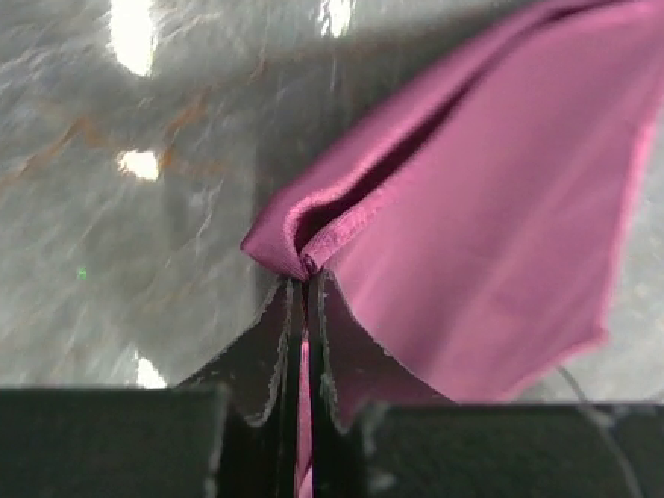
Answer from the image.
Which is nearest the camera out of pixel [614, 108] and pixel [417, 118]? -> pixel [417, 118]
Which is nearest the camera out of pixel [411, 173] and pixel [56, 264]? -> pixel [56, 264]
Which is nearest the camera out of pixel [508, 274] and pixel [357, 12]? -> pixel [357, 12]
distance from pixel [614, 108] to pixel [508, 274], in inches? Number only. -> 3.6
